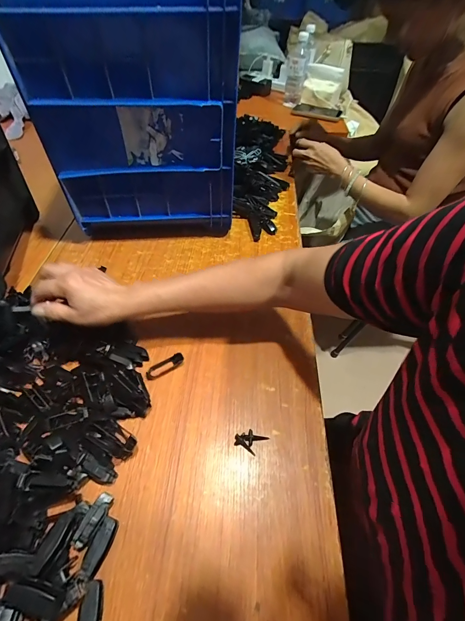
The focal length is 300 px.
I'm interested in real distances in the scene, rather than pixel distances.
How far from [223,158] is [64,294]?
32.1cm

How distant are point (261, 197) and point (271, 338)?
0.35 meters

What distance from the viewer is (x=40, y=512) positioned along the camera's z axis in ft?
1.09

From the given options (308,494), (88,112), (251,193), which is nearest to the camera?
(308,494)

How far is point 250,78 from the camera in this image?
1.16 meters

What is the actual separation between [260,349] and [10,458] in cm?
34.1

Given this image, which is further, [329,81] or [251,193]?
[329,81]

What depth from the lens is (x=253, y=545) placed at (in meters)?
0.33

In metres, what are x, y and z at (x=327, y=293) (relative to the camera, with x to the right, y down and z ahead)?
(0.101, -0.020, 0.324)

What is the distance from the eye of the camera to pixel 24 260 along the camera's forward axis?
1.829 ft

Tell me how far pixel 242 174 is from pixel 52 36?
0.41m

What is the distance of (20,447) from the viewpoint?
36.1 cm

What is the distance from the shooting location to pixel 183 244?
23.44 inches

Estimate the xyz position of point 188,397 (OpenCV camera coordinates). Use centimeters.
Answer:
(-6.3, 11.8, 42.0)

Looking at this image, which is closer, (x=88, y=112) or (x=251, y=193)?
(x=88, y=112)

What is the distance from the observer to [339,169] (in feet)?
2.20

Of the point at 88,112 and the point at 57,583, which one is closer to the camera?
the point at 57,583

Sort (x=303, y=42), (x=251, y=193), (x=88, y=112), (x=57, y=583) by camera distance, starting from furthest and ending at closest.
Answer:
(x=303, y=42) → (x=251, y=193) → (x=88, y=112) → (x=57, y=583)

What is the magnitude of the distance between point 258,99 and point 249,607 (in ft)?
4.48

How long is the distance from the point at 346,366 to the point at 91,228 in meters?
0.94

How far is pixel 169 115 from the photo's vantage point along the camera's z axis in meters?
0.42

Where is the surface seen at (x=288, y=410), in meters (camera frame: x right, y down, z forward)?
(0.073, 0.131, 0.417)

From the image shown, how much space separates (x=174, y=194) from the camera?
1.862 feet
